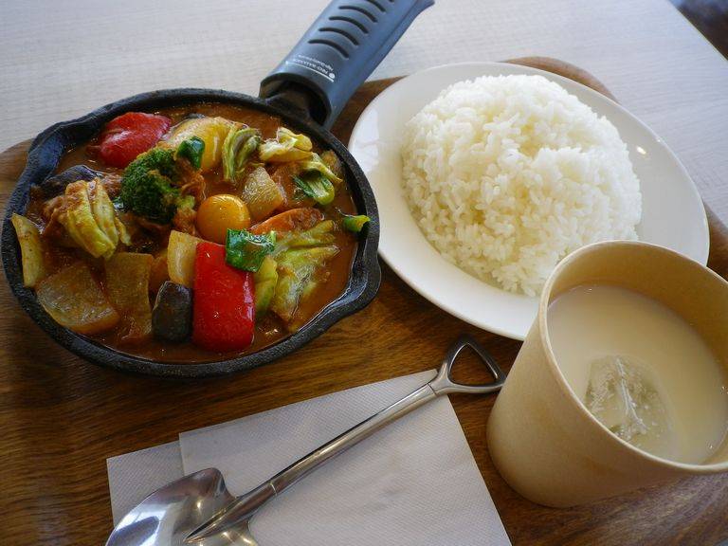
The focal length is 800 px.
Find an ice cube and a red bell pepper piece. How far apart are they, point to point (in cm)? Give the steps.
Ice cube: pixel (629, 405), depth ≈ 29.6 cm
Red bell pepper piece: pixel (221, 301), depth ≈ 31.6 cm
Offset across the image ≈ 16.0 cm
Depth offset = 31.6 − 29.6 = 2.0 cm
Straight-line distance = √(offset across the image² + depth offset²) = √(16.0² + 2.0²) = 16.1 cm
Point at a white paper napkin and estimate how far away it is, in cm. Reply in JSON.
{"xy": [350, 485], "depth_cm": 31.9}
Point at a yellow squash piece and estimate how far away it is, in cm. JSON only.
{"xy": [131, 292], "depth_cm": 32.0}
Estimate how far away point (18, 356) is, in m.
0.330
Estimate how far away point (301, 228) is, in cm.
36.0
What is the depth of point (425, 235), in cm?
42.0
